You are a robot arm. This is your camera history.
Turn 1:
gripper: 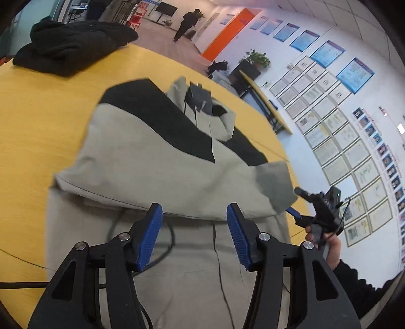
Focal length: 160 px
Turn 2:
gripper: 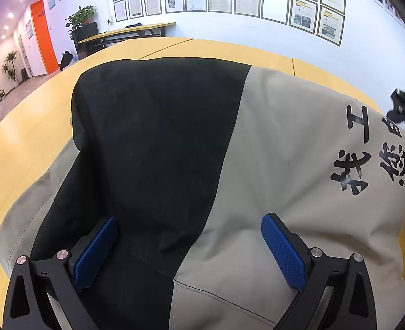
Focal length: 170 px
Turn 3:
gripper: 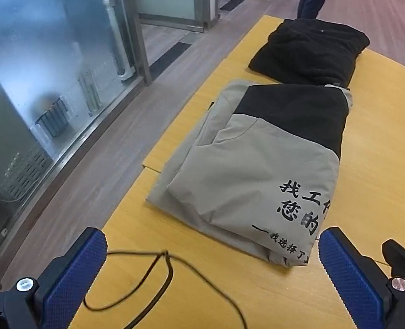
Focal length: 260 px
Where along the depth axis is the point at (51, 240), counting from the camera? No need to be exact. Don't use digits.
One hundred twenty centimetres.

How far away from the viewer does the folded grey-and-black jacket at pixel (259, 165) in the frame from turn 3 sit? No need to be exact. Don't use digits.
Forty-three centimetres.

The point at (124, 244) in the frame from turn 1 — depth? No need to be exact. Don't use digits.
Seven centimetres.

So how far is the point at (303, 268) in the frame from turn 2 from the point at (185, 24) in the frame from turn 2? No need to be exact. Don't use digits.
One hundred ninety-five centimetres.

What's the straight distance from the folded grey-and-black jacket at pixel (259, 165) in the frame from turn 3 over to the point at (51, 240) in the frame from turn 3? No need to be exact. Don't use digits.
One hundred twenty-nine centimetres.

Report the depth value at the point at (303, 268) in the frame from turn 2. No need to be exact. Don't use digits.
Six centimetres.

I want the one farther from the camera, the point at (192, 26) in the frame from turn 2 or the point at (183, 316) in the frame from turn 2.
The point at (192, 26) in the frame from turn 2.

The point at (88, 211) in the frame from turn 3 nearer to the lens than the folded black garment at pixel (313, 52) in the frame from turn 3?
No.

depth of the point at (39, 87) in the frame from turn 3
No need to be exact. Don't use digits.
One hundred eight centimetres.

